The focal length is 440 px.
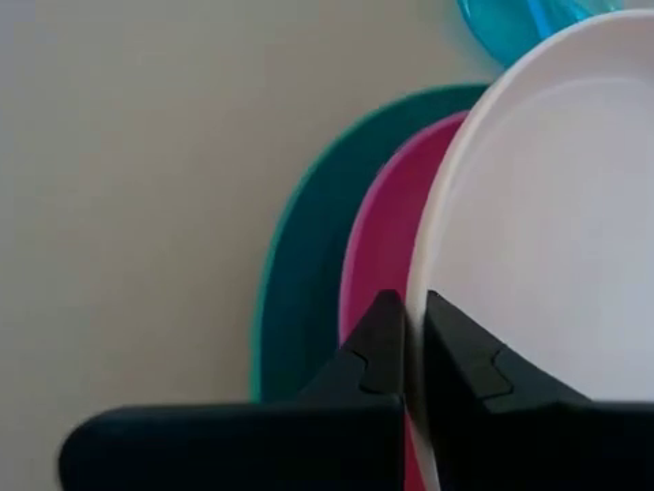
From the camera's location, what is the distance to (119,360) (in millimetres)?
151

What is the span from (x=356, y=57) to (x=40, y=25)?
15.4 cm

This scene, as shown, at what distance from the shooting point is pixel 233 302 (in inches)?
6.62

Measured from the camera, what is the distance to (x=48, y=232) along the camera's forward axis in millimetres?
168

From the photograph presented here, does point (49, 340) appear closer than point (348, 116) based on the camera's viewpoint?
Yes

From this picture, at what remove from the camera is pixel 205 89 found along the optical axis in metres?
0.22

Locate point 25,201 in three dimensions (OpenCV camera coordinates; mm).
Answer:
(-111, -16, 172)

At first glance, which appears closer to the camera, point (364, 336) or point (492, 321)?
point (364, 336)

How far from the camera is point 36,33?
0.21 metres

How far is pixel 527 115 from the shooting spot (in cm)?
12.9

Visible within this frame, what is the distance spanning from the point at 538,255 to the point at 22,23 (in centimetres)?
24.5

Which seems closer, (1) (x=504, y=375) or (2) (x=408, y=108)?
(1) (x=504, y=375)

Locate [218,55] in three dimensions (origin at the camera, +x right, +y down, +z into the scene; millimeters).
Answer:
(-55, -97, 230)

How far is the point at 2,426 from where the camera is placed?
13.7 centimetres

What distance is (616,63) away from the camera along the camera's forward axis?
0.445ft

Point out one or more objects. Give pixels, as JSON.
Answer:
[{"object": "pink plate", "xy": [383, 233]}]

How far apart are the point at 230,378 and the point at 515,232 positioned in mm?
105

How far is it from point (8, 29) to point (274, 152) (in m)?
0.13
